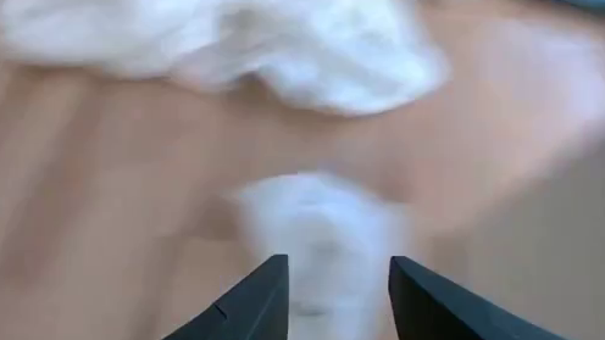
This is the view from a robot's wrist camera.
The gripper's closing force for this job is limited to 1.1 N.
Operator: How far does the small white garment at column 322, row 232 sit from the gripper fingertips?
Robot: 16.0 cm.
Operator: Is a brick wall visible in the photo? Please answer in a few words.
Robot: No, none is visible.
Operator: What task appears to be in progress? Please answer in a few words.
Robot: Handling white, cloth-like items
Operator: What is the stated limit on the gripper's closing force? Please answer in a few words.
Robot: 1.1 N
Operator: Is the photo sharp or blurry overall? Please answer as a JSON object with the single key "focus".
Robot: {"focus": "blurry"}
